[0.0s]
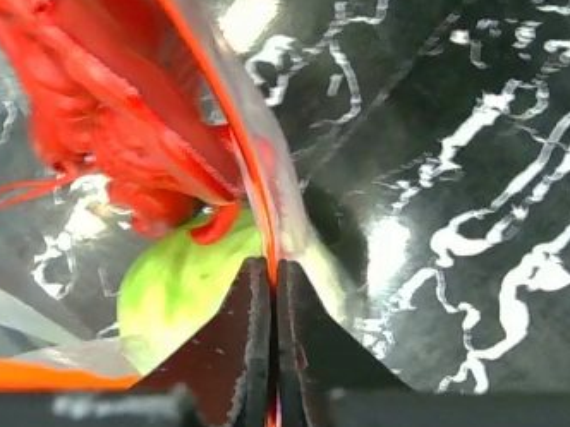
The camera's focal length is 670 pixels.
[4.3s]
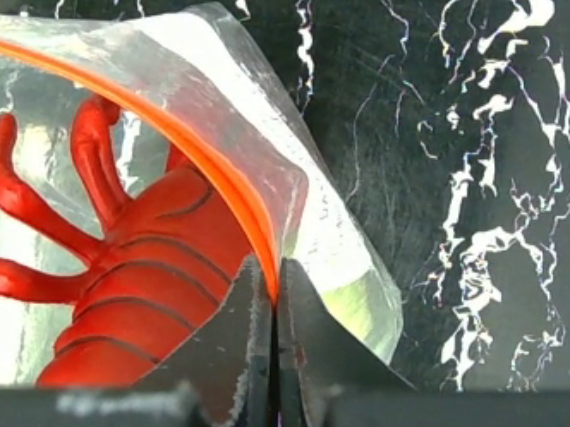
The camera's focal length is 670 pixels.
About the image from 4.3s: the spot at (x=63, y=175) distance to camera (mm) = 381
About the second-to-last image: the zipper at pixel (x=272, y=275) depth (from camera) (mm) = 135
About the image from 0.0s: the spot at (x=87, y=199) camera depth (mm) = 380
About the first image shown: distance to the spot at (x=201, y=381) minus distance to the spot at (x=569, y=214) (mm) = -240
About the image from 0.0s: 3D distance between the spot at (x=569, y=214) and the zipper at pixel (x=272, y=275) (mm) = 234
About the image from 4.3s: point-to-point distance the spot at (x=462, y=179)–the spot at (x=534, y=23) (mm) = 97
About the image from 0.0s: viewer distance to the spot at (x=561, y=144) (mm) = 318
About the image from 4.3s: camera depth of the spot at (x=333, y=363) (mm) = 89
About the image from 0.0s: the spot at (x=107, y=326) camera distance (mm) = 389
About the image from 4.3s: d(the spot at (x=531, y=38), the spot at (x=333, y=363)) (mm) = 339
